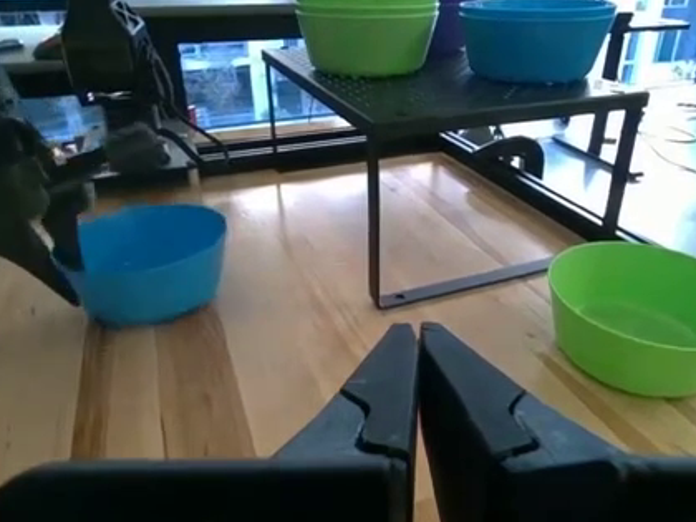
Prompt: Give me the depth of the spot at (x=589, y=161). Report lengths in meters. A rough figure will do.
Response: 3.23 meters

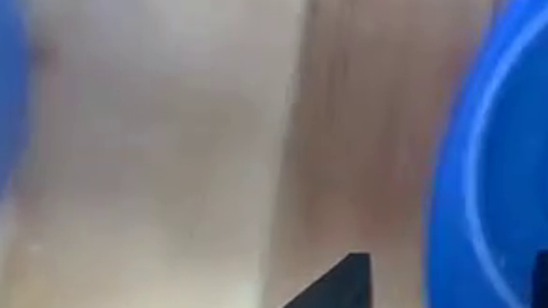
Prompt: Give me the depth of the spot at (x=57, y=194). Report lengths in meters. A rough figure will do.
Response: 0.13 meters

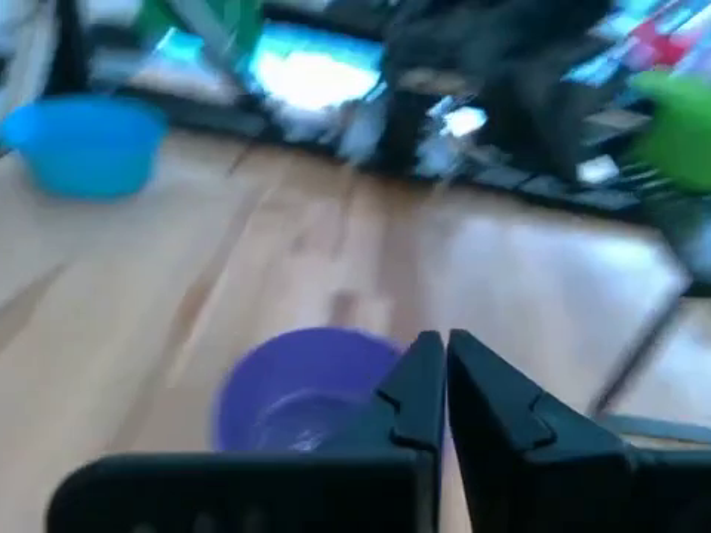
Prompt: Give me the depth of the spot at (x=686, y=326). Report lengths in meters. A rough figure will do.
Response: 0.43 meters

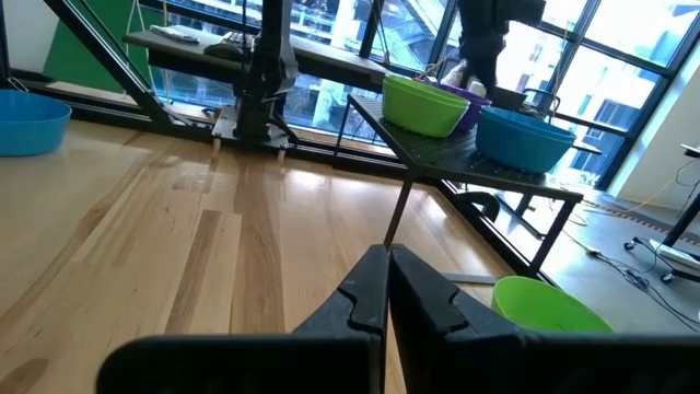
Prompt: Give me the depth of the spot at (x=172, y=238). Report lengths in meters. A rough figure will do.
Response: 0.36 meters

